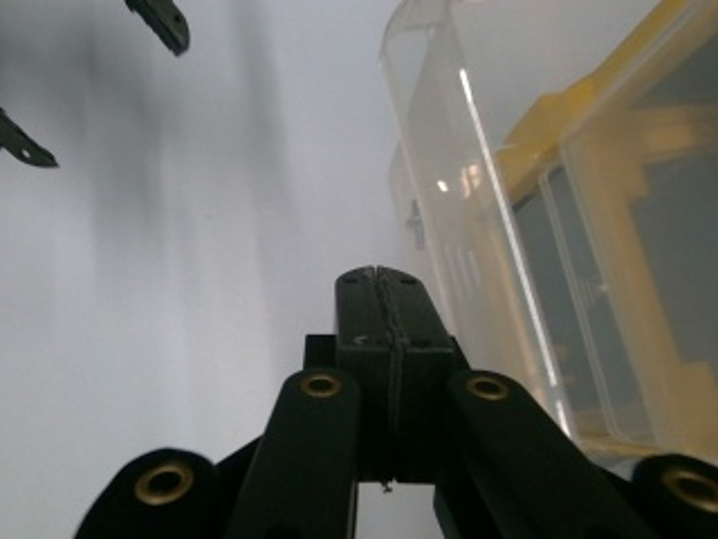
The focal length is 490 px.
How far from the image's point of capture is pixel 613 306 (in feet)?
0.596

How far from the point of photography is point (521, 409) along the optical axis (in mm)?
73

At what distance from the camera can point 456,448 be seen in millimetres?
74

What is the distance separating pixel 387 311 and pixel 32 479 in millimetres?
241

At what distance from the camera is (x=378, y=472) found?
8.4 cm

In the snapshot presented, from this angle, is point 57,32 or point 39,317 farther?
point 57,32

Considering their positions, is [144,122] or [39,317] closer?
[39,317]

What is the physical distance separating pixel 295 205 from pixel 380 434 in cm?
22.8

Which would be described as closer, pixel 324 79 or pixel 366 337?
pixel 366 337

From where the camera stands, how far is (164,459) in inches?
2.40

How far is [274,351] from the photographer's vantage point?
27.3cm

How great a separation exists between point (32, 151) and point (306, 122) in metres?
0.167

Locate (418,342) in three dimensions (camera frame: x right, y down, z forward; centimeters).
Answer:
(1.0, 1.3, 8.8)

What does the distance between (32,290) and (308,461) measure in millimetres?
268

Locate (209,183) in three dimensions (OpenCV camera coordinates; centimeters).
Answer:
(-9.2, -5.3, 29.3)

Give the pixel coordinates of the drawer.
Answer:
[476,169]

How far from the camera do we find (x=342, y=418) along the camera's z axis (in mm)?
69

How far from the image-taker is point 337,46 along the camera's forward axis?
0.332 metres
